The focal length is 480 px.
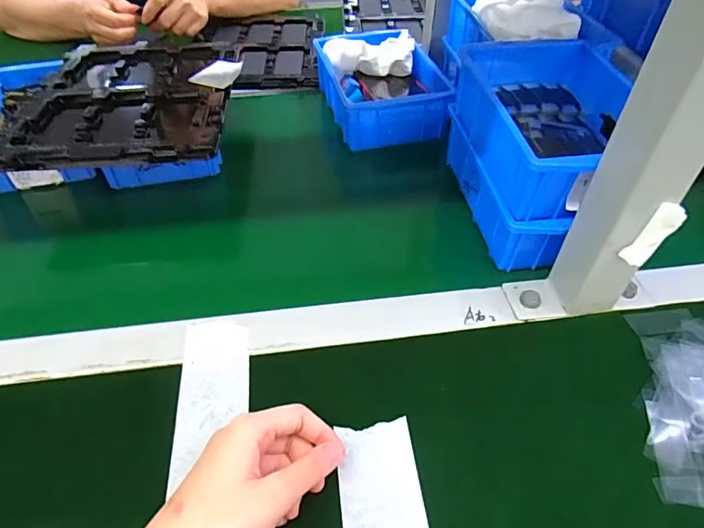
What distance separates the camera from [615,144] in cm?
31.7

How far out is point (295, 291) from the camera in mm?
644

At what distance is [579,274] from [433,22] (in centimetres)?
45.7

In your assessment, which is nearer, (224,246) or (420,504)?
(420,504)

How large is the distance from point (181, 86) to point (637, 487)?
1.889ft

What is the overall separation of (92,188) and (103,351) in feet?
0.875

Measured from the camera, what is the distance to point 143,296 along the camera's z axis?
0.602 metres

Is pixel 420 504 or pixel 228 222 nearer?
pixel 420 504

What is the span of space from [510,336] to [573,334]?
0.051 meters

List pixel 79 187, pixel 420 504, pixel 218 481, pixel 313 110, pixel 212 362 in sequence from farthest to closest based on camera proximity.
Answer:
1. pixel 313 110
2. pixel 79 187
3. pixel 212 362
4. pixel 420 504
5. pixel 218 481

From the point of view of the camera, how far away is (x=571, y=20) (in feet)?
1.813

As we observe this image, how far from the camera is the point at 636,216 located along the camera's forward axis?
32.4 centimetres

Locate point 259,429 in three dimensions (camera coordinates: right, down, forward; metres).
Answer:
(-0.054, 0.097, 0.277)

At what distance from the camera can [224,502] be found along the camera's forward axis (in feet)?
0.796

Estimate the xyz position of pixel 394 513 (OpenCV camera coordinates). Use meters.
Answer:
(0.026, 0.154, 0.295)

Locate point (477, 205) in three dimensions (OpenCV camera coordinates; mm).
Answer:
(121, -57, 463)

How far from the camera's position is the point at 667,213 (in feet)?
1.059

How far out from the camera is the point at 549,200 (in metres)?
0.379

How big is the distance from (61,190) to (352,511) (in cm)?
49.2

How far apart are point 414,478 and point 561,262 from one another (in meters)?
0.214

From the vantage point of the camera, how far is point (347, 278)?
64.4 centimetres

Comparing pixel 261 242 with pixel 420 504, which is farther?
pixel 261 242

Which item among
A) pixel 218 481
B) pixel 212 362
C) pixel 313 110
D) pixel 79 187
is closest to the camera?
pixel 218 481
